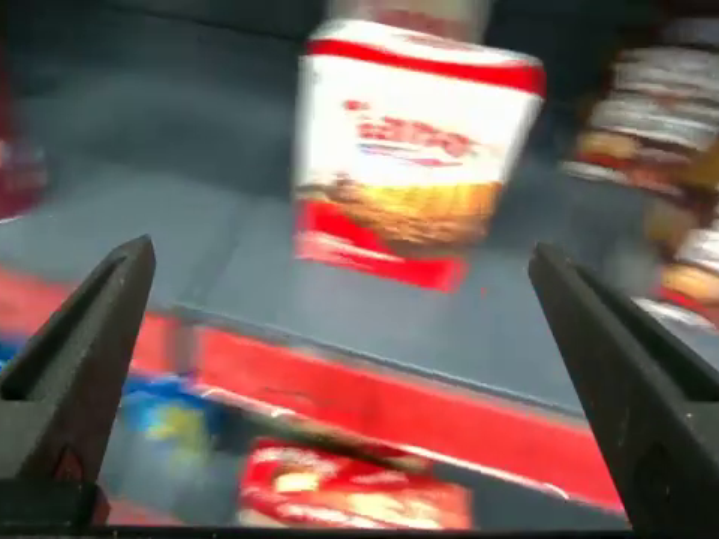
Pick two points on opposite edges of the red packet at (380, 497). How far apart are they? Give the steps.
Physical size ≈ 24.0 cm
Edge pixels: (243, 477), (469, 511)
Apparent size = sqrt((469 - 243)^2 + (511 - 477)^2) = 229 px
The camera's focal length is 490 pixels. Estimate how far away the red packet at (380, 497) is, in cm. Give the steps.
Distance from the camera = focal length * physical size / apparent size = 490 * 24.0 / 229 = 51.4 cm
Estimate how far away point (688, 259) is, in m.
0.27
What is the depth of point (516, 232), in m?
0.35
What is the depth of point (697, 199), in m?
0.26
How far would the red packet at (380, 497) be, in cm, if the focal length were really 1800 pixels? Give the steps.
Distance from the camera = focal length * physical size / apparent size = 1800 * 24.0 / 229 = 188.6 cm
